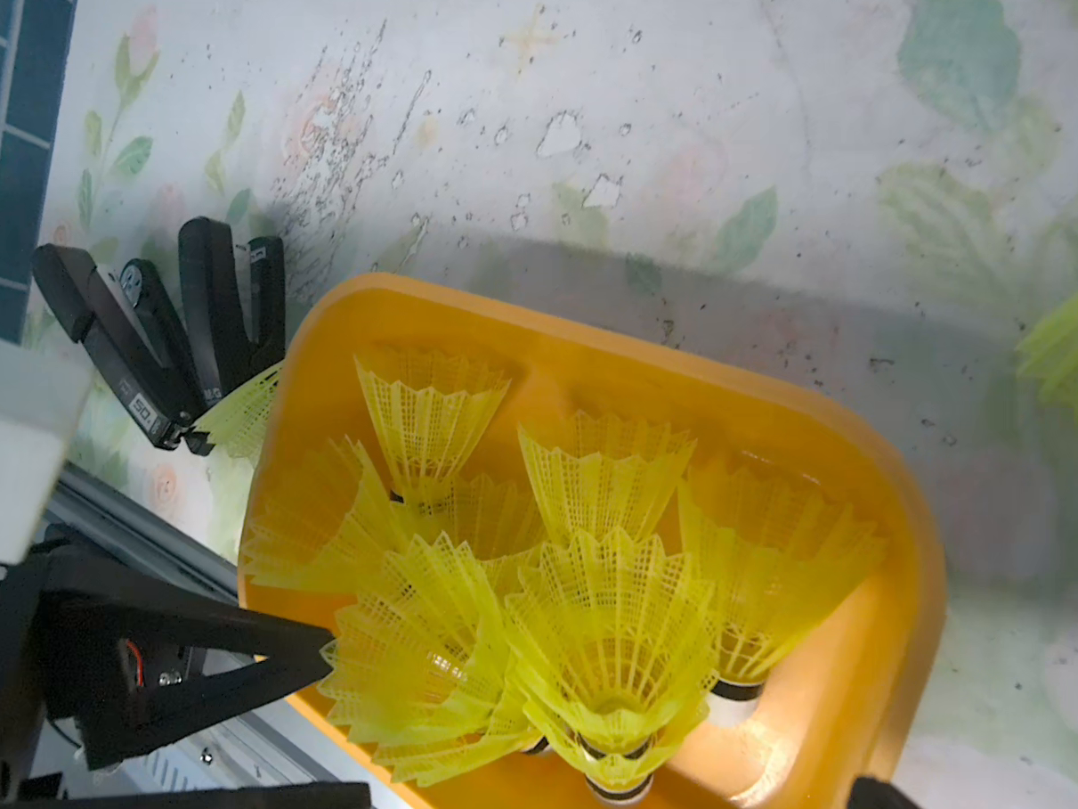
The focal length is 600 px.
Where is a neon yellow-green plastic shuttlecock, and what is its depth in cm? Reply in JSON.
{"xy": [606, 467], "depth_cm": 19.6}
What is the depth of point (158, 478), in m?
0.413
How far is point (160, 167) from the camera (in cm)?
42.3
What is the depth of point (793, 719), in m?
0.213
